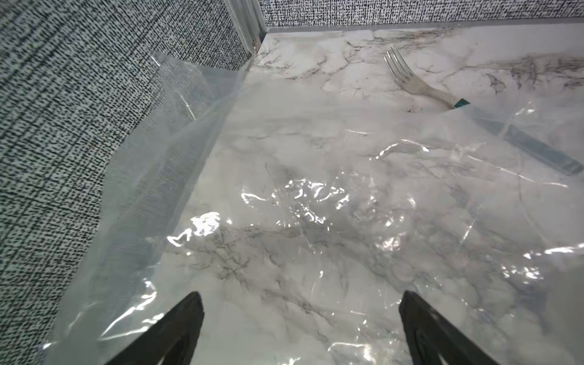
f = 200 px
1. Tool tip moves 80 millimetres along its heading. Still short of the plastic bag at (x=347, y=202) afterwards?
Yes.
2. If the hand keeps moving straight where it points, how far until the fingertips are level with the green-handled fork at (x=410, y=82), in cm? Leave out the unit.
22
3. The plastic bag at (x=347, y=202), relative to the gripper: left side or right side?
right
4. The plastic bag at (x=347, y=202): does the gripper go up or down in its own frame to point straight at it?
down
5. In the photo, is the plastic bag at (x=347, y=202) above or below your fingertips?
Above.
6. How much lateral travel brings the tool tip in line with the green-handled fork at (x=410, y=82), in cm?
14 right
